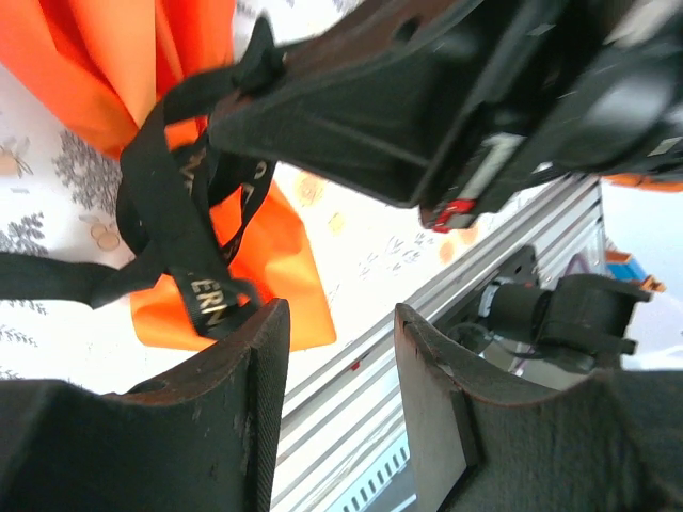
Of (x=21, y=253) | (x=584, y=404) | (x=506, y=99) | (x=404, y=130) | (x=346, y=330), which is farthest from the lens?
(x=346, y=330)

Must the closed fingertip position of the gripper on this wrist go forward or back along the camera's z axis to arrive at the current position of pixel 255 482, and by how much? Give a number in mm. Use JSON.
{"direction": "back", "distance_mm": 55}

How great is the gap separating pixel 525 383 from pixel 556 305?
13.84 inches

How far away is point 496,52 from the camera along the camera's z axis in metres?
0.104

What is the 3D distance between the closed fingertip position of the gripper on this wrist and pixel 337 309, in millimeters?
199

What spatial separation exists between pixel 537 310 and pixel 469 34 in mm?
359

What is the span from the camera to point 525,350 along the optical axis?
1.494 feet

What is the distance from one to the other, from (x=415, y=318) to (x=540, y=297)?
1.131ft

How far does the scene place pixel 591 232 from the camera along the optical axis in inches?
24.83

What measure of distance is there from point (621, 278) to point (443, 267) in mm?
431

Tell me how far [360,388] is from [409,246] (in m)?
0.136

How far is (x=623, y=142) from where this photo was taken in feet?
0.419

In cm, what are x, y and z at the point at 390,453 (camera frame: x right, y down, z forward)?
(5.1, 19.2, 40.5)

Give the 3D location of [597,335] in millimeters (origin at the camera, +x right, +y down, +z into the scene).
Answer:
(217, 66, 347)

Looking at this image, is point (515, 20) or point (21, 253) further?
point (21, 253)

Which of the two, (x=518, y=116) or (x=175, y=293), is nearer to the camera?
(x=518, y=116)

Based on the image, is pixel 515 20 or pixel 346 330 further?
pixel 346 330

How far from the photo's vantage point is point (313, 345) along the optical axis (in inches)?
9.68

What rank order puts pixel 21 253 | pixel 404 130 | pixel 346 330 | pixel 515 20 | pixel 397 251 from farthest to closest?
pixel 397 251
pixel 346 330
pixel 21 253
pixel 404 130
pixel 515 20

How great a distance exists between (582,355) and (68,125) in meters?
0.403

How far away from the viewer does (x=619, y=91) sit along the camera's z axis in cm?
11.6

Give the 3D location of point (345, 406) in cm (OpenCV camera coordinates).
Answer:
(0.7, 13.1, 36.4)

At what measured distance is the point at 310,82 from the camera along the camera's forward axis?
0.126 m

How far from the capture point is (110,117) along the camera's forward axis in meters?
0.187

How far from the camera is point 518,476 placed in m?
0.052

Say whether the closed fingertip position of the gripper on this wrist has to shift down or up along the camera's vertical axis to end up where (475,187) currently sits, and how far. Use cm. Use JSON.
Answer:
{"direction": "up", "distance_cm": 4.1}

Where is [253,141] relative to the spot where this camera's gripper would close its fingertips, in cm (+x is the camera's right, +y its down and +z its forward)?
(-3.1, -6.0, -0.1)
